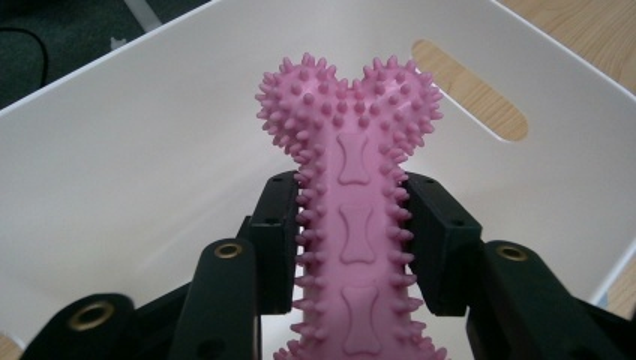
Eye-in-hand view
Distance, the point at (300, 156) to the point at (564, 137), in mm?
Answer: approximately 141mm
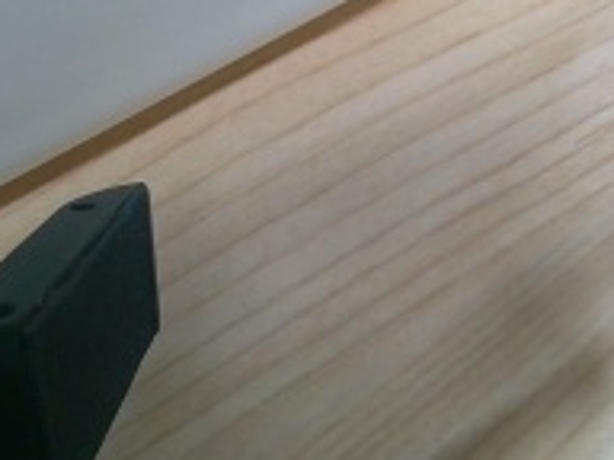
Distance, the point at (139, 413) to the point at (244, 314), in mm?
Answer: approximately 22mm
